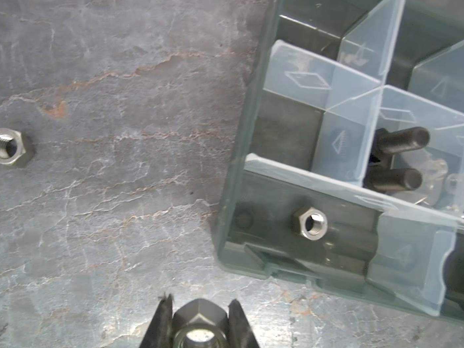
A gripper closing on the silver nut at (308, 218) needs an opening of about 28 millimeters.
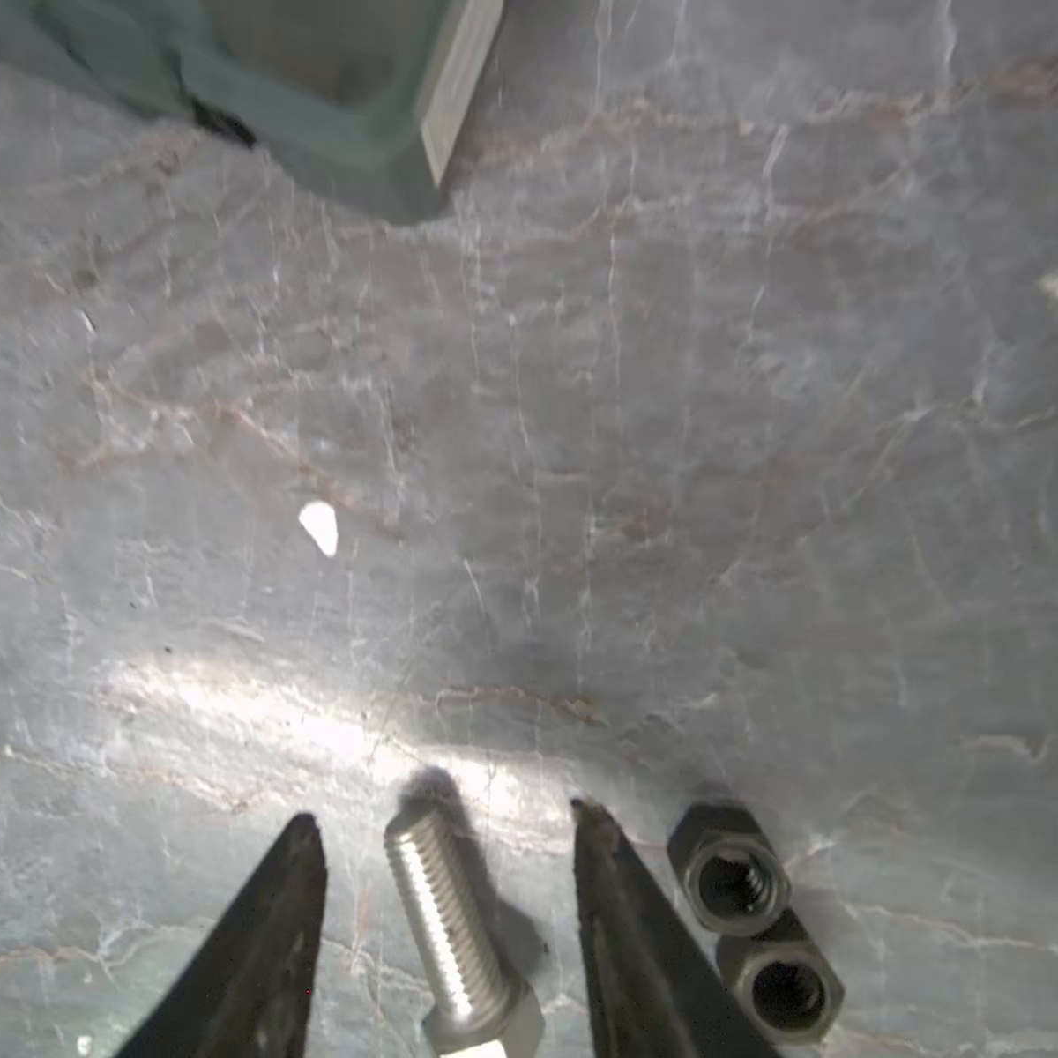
A gripper closing on the black nut at (733, 879) needs an opening of about 20 millimeters.
